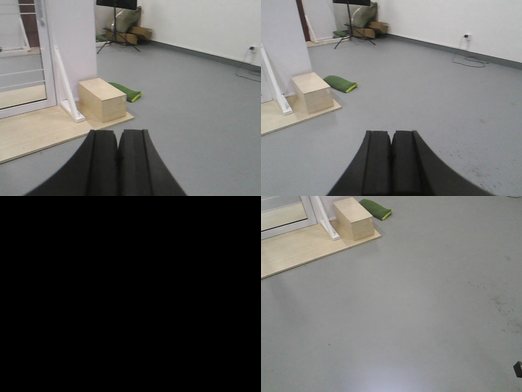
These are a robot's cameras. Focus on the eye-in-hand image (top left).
- the white wall panel located at 70,33 compared to point 22,7, nearer: point 22,7
- viewer distance to point 80,163: 0.10 m
- farther item, point 227,133 vs point 206,175: point 227,133
- point 203,146 distance to camera: 1.68 m
- farther from camera (point 3,137 vs point 87,161): point 3,137
- line length point 3,137 to the white wall panel located at 70,33: 0.95 m
